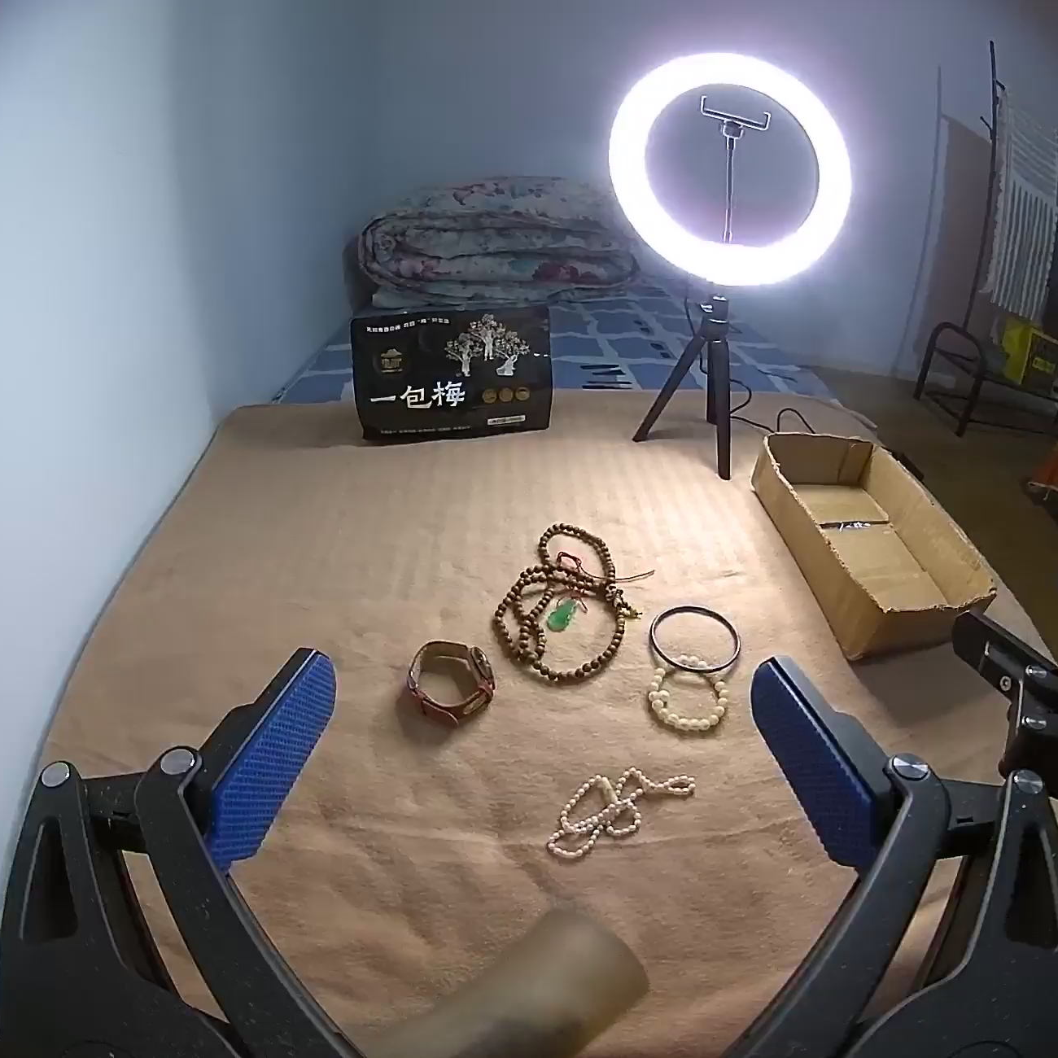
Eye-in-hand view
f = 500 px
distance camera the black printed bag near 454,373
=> approx. 56.8 centimeters
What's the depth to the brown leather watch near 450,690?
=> approx. 32.9 centimeters
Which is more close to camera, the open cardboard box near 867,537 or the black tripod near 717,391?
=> the open cardboard box
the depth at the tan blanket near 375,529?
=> approx. 46.3 centimeters
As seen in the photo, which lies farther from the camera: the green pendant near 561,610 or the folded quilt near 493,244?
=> the folded quilt
